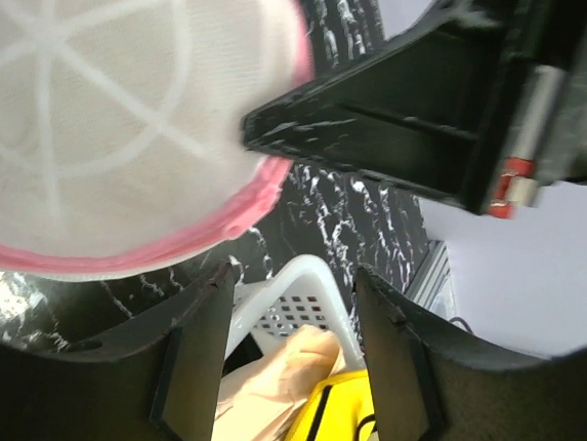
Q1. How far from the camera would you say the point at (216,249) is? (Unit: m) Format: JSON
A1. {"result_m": 0.357}

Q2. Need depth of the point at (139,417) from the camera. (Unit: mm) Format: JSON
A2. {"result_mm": 62}

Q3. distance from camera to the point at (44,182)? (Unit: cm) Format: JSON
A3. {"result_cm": 13.2}

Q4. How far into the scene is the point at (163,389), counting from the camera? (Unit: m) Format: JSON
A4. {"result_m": 0.072}

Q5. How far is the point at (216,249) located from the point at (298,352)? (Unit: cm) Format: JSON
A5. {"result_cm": 14.2}

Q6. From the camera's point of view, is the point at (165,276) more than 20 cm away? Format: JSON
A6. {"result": true}

